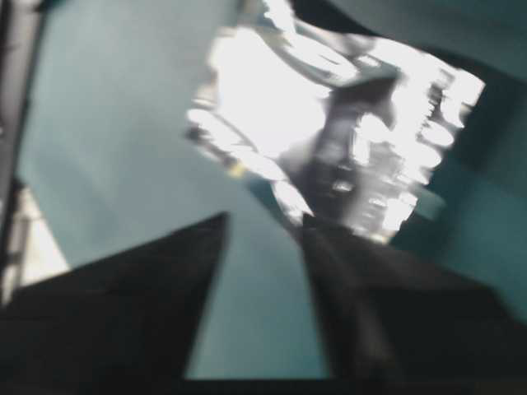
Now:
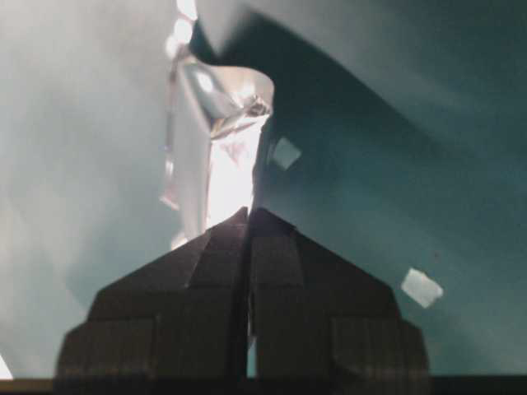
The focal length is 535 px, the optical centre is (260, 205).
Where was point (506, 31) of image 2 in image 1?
out of view
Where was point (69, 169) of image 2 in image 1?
[154, 175]
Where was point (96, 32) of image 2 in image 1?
[164, 58]
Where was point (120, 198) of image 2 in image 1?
[190, 189]
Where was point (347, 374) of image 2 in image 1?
on the gripper
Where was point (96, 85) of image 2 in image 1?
[167, 101]
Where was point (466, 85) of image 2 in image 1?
[429, 11]
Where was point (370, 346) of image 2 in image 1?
on the gripper
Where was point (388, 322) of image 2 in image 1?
on the gripper
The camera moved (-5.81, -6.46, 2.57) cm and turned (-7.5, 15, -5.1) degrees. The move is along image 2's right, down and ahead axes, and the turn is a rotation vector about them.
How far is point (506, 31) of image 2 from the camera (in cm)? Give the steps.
Same point in image 1: out of view, so can't triangulate
Estimated depth ≈ 19.5 cm
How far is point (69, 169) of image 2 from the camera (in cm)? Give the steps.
Same point in image 1: (154, 175)
Lens distortion: small
Without the rotation = (154, 175) rotated by (7.5, -15, 5.1) degrees = (0, 80)
Shift in y = 80 - 169 = -89 px
Pixels from centre = 80 - 205 = -125 px
Depth = (focal length * move down - pixels from centre * move ahead) / shift = (535 * (-6.46) - (-125) * 2.57) / (-89) = (-3456.1 - (-321.25)) / (-89) = -3134.85 / (-89) = 35.2 cm
